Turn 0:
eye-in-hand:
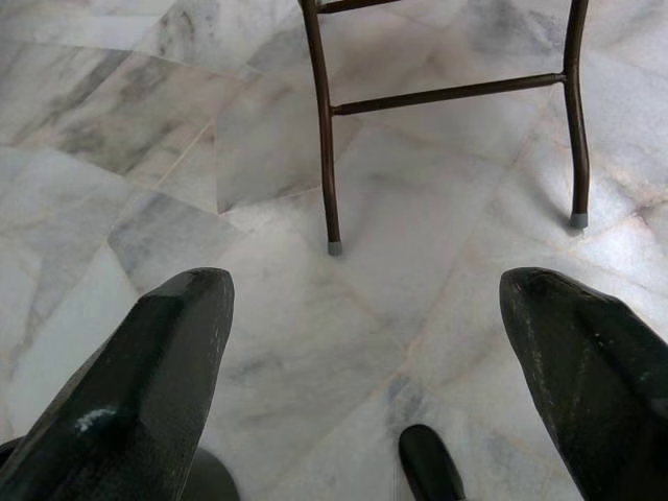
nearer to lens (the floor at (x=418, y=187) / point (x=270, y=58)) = the floor at (x=418, y=187)
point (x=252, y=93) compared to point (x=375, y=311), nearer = point (x=375, y=311)
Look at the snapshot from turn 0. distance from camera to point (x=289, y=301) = 74.9 cm
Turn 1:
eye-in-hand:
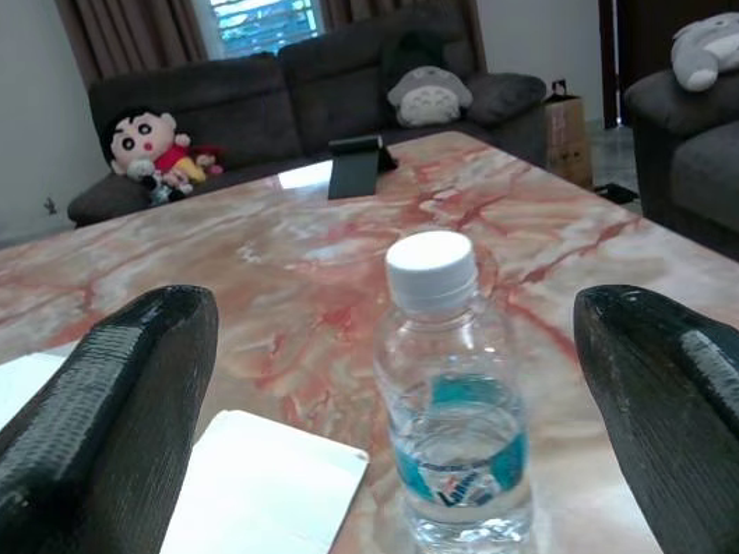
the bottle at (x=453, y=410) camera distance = 19.7 cm
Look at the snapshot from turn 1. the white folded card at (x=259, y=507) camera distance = 26.2 cm
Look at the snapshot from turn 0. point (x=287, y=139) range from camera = 87.2 cm
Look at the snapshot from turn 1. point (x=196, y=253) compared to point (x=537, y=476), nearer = point (x=537, y=476)
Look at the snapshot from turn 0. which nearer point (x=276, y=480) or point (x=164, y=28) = point (x=276, y=480)
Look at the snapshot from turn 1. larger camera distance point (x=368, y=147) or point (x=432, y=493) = point (x=368, y=147)
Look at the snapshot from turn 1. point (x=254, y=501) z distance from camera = 26.5 cm
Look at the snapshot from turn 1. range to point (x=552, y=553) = 23.1 cm
